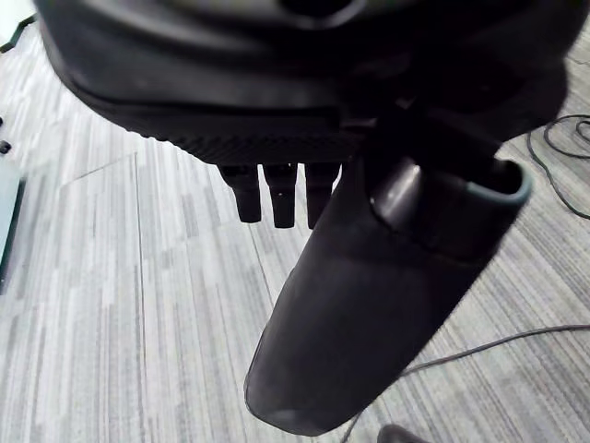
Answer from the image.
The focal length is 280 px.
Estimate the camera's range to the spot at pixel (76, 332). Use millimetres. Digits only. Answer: 705
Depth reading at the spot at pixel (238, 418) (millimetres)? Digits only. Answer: 521
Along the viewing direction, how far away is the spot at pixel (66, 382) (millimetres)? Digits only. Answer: 646
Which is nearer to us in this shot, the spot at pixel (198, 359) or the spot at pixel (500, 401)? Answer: spot at pixel (500, 401)
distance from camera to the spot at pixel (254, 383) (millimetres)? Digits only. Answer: 114
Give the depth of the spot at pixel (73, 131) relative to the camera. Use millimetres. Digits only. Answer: 1184
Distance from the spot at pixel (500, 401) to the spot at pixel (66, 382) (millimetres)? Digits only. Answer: 895
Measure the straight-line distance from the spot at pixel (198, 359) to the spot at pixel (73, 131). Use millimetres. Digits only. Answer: 1199
